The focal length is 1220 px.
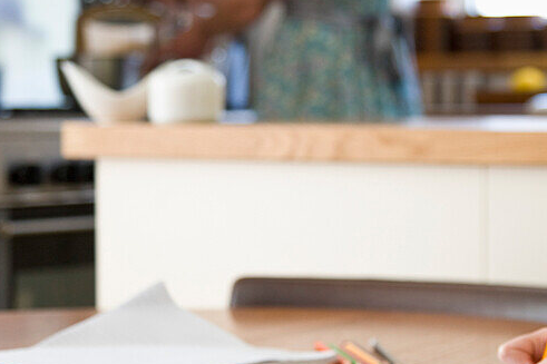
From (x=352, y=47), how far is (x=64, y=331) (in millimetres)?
1577

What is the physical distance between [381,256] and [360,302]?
0.55 m

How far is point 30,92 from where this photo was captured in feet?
13.1

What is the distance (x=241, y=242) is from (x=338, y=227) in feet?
0.65

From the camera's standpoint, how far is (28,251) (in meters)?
3.21

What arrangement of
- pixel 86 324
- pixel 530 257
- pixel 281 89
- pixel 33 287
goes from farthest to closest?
1. pixel 33 287
2. pixel 281 89
3. pixel 530 257
4. pixel 86 324

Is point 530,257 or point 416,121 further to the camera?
point 416,121

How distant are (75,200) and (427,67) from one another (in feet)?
12.3

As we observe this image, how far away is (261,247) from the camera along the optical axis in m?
2.16

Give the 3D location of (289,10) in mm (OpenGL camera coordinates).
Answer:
(34, 363, -2607)

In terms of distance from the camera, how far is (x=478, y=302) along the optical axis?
1.44 metres

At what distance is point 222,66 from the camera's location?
177 inches

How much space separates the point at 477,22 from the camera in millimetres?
6827

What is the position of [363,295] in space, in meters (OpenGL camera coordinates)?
(0.11, -0.14, -1.51)

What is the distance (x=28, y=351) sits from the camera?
1083mm

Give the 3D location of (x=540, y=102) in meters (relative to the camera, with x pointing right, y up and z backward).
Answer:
(0.98, 0.29, -4.41)

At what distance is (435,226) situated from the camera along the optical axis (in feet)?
6.50

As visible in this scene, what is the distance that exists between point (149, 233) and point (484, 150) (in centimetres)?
68

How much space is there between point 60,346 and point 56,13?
10.3 ft

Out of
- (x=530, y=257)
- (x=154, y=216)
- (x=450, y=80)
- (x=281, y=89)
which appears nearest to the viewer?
(x=530, y=257)

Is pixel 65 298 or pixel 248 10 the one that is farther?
pixel 65 298

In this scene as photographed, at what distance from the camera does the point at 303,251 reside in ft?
6.93

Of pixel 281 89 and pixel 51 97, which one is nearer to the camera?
pixel 281 89
